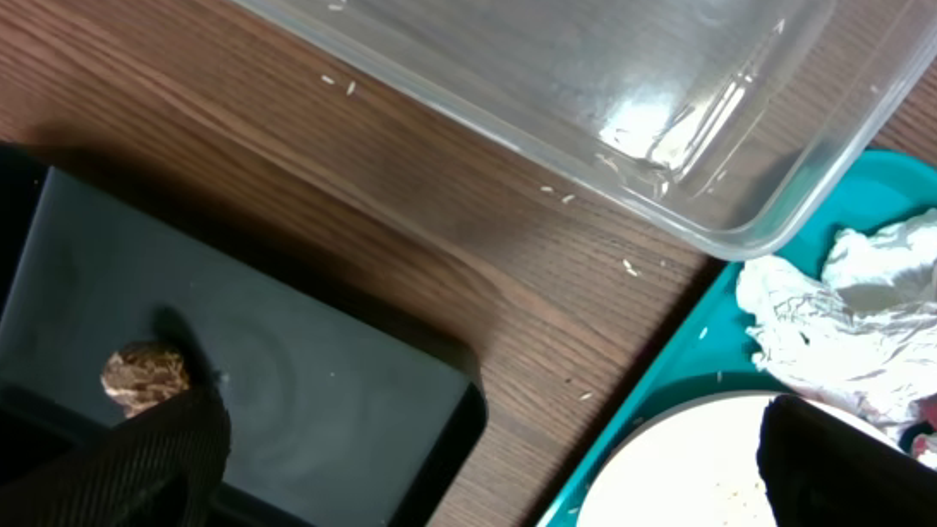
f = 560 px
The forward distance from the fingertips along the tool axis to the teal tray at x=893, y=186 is 18 cm.
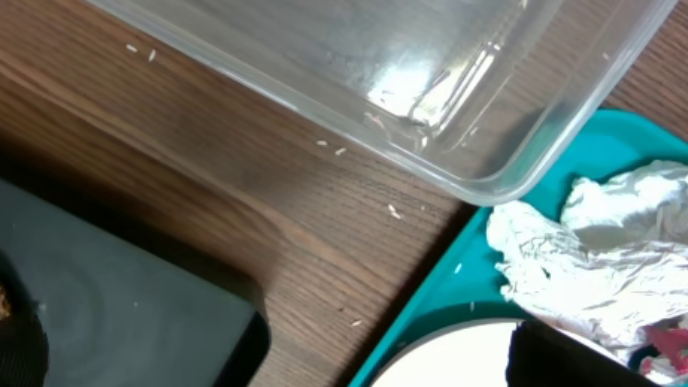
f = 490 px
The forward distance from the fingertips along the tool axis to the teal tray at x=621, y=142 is 17 cm.
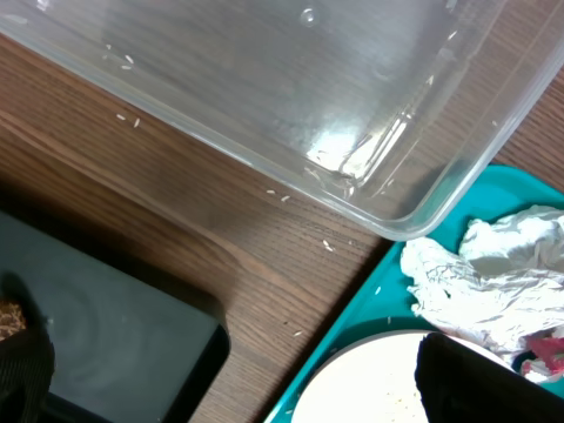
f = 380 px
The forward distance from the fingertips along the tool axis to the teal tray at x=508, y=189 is 18 cm.
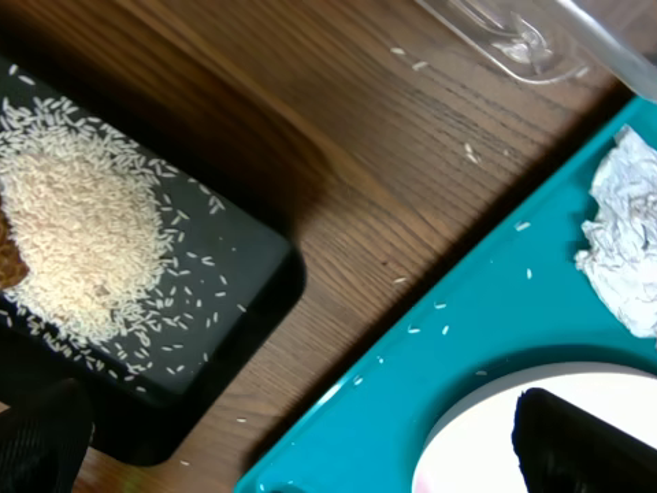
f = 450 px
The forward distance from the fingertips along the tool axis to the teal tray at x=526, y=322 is 13 cm.
